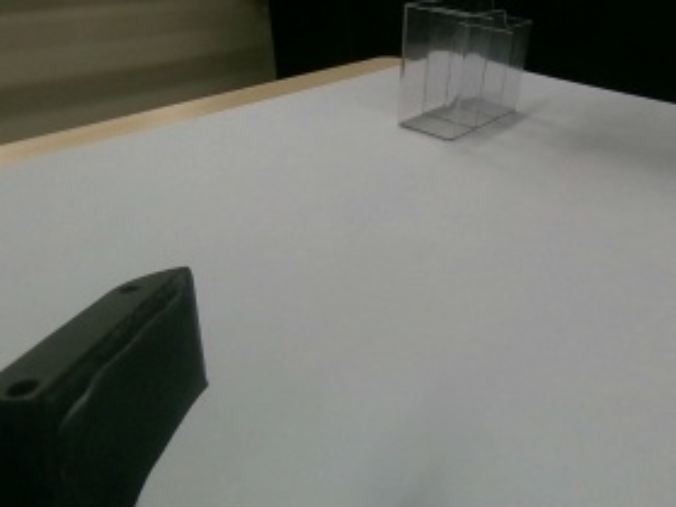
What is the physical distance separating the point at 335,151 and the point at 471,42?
138mm

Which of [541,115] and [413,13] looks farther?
[541,115]

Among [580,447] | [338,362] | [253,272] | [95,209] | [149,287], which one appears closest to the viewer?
[149,287]

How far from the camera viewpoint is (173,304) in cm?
8.3

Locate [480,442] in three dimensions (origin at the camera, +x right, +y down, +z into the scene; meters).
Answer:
(0.053, 0.070, 0.190)

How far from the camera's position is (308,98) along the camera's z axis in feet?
1.729

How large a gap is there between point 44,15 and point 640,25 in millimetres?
1360

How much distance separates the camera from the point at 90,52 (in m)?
1.480

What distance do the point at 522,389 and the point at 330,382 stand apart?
0.261ft

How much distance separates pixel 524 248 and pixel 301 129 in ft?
0.762

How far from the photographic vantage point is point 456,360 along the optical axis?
22.6 cm

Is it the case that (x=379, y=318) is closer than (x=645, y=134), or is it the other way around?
(x=379, y=318)

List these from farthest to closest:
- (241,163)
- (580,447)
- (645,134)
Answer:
1. (645,134)
2. (241,163)
3. (580,447)

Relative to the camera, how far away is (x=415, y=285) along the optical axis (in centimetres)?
27.2

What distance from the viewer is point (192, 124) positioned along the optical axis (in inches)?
18.13

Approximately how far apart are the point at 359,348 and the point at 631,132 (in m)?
0.388

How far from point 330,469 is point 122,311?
0.424 feet

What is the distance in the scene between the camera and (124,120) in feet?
1.738

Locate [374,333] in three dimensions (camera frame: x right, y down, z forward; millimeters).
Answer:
(17, 37, 242)

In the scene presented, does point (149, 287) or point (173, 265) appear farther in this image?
point (173, 265)

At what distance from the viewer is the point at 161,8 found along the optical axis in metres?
1.541

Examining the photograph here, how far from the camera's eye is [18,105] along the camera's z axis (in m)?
1.437

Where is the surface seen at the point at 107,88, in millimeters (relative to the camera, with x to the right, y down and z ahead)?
(-639, -462, 1550)
